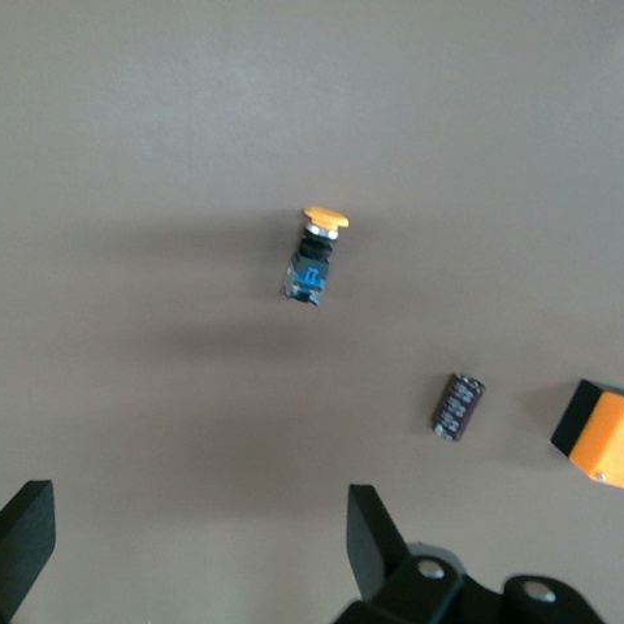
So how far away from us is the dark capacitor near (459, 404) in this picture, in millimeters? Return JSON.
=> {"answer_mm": 486}
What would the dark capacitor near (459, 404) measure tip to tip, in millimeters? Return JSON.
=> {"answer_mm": 65}
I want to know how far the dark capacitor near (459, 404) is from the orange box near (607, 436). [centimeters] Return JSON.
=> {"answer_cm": 13.0}
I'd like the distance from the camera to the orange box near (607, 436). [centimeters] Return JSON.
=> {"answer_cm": 45.7}
